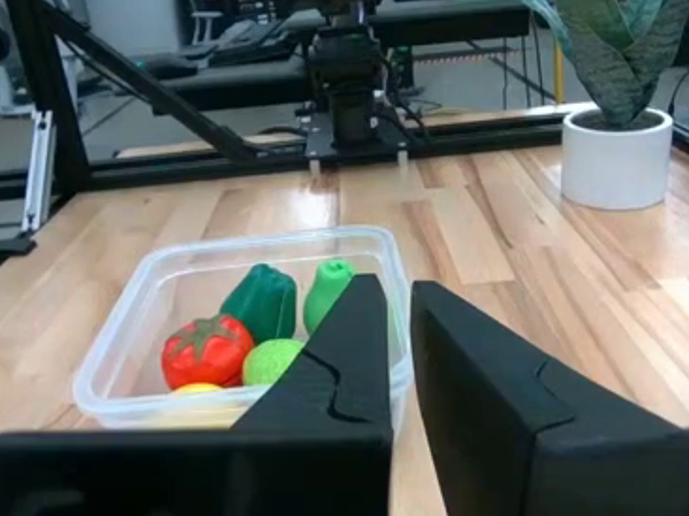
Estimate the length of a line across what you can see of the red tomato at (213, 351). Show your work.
True size: about 5.2 cm
Edge pixels: (162, 353), (250, 350)
Size in the image = sqrt((250 - 162)^2 + (353 - 350)^2) = 88 px
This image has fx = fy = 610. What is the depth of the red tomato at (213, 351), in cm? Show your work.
Depth = focal length * true size / size in the image = 610 * 5.2 / 88 = 36.0 cm
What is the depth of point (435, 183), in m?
0.669
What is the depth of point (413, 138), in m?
0.758
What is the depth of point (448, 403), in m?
0.080
